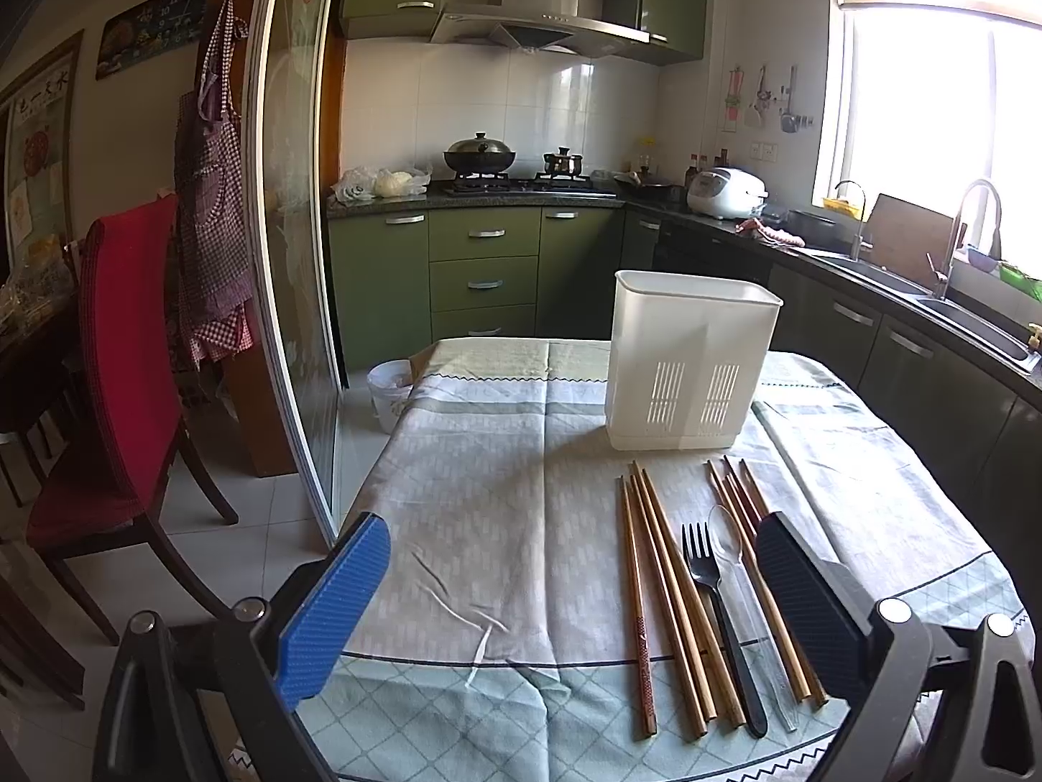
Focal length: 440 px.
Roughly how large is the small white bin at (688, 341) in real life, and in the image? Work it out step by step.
Real span ≈ 16.6 cm
Edges: (686, 448), (700, 277)
Span in pixels = sqrt((700 - 686)^2 + (448 - 277)^2) = 172 px
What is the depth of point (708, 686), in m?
0.214
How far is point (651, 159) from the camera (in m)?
2.274
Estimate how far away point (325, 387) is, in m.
1.407
